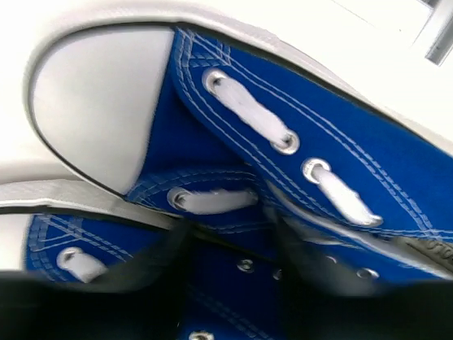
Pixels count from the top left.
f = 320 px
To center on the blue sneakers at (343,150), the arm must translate right.
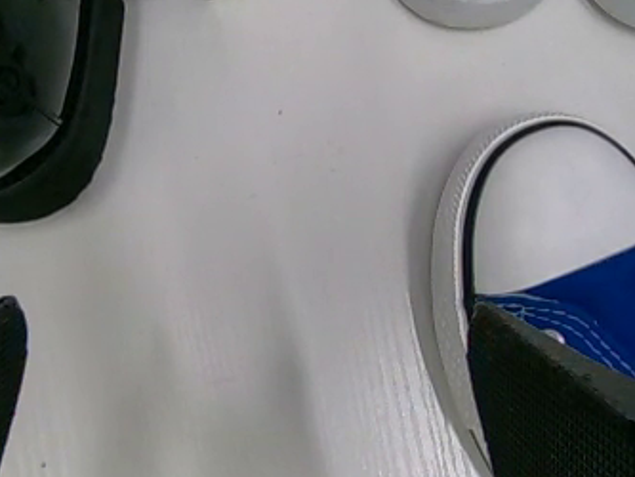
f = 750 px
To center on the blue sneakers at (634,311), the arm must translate right.
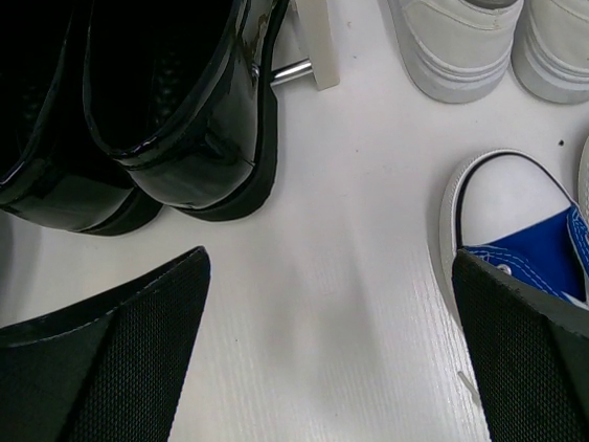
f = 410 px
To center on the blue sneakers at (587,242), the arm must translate right.
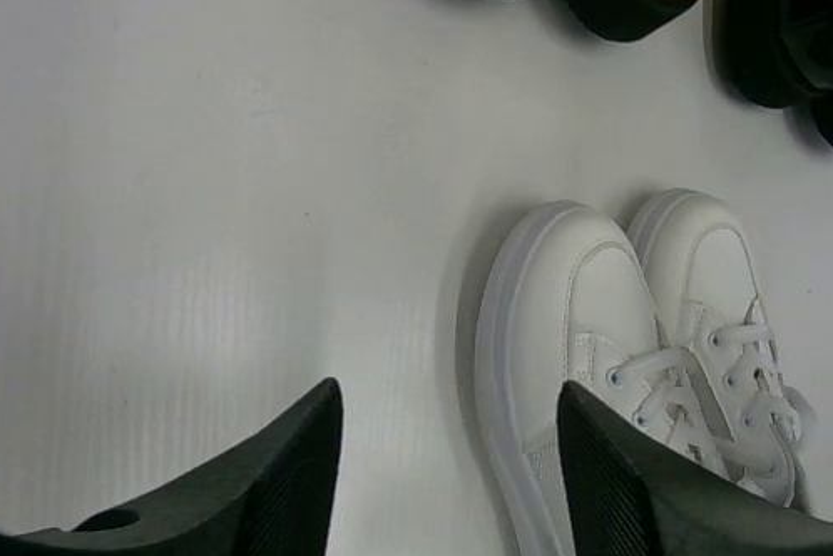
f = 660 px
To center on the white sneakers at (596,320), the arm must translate right.
